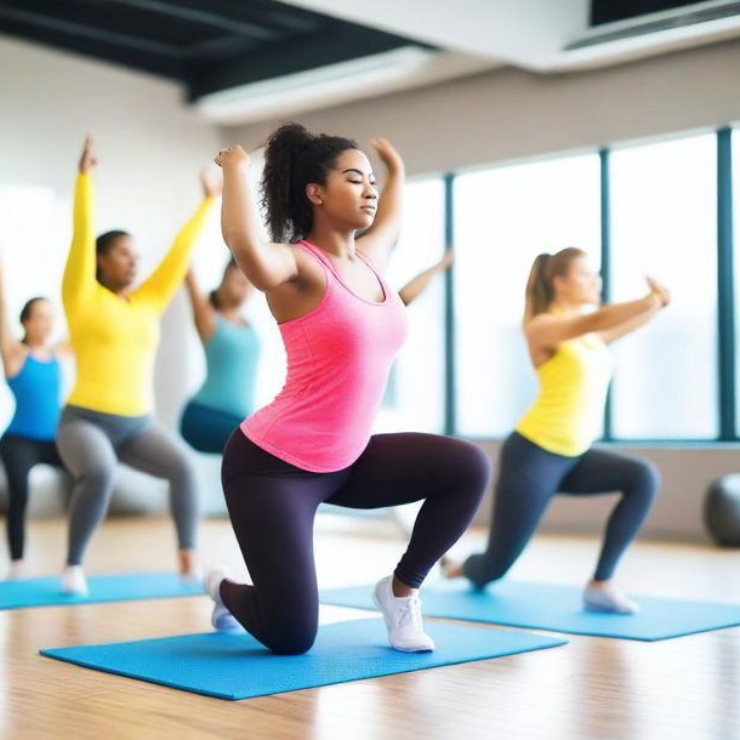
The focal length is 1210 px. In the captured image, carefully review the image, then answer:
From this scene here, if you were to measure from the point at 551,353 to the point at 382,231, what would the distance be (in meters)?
0.98

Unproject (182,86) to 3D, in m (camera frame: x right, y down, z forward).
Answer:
(-1.27, -1.92, 8.18)

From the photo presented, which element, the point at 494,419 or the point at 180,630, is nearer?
the point at 180,630

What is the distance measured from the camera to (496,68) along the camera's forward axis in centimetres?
699

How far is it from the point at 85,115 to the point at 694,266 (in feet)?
12.9

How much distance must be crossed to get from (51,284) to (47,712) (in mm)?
5563

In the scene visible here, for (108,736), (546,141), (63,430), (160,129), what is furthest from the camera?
(160,129)

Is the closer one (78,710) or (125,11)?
(78,710)

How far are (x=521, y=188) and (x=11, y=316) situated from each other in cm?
323

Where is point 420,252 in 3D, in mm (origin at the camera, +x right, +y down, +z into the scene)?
(318, -740, 7628)

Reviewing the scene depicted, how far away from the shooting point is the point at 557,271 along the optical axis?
382 centimetres

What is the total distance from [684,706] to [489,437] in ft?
16.1

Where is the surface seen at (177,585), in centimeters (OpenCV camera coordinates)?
(-68, 77, 429)

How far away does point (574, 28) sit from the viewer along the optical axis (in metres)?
6.26

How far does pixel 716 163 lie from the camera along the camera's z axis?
6.29 metres

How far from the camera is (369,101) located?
7668mm

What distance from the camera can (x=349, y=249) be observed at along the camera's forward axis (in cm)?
284

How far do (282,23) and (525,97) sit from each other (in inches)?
59.6

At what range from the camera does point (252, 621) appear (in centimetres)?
283

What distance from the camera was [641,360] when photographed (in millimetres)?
6618

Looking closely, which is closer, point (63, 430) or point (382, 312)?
point (382, 312)

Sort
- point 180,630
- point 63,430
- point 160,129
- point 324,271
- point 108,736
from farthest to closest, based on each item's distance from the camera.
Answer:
point 160,129
point 63,430
point 180,630
point 324,271
point 108,736

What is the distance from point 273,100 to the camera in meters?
7.56
